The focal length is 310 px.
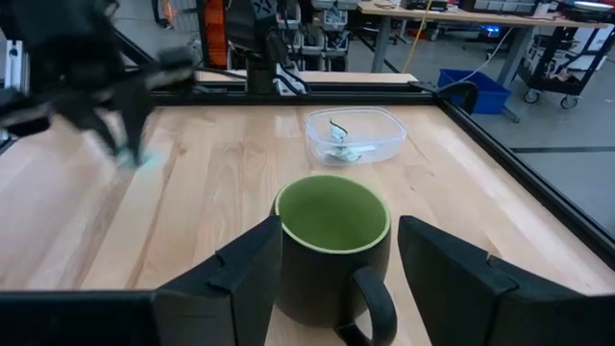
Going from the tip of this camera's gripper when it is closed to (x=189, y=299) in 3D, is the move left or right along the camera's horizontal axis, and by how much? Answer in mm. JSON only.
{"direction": "left", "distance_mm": 27}

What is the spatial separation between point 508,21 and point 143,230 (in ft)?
9.007

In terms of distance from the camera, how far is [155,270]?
29.3cm

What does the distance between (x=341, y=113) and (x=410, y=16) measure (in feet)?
6.124

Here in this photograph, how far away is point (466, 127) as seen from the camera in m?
0.569

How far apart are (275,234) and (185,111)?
0.519 m

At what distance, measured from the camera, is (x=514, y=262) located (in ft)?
1.088

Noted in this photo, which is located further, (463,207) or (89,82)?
(463,207)

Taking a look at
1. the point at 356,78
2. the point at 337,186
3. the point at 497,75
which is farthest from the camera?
the point at 497,75

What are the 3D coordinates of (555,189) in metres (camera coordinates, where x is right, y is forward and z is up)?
(0.333, 0.416, -0.021)

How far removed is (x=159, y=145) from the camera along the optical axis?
0.460 meters

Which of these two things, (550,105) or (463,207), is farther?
(550,105)

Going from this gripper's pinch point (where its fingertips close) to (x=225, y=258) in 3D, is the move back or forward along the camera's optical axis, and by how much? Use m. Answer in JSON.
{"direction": "back", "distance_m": 0.038}

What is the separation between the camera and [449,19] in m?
2.116

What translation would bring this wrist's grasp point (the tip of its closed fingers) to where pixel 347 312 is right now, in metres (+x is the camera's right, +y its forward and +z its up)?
(0.017, 0.113, -0.081)

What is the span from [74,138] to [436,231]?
53.7 cm

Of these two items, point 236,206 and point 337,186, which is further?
point 236,206

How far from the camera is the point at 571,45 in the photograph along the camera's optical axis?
3172 millimetres

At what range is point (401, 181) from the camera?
17.07 inches

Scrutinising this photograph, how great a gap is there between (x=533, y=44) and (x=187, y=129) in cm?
410.2

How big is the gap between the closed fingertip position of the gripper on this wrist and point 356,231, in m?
0.156

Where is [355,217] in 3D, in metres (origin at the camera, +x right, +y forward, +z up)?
(0.038, 0.260, -0.036)

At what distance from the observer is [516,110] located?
3109 millimetres

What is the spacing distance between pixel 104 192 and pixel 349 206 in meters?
0.302

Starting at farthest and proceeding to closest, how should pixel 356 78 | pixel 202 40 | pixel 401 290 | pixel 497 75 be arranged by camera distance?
pixel 497 75 → pixel 202 40 → pixel 356 78 → pixel 401 290

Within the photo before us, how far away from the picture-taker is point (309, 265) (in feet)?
0.660

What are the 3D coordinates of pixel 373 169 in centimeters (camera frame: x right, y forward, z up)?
(9.3, 45.2, 0.7)
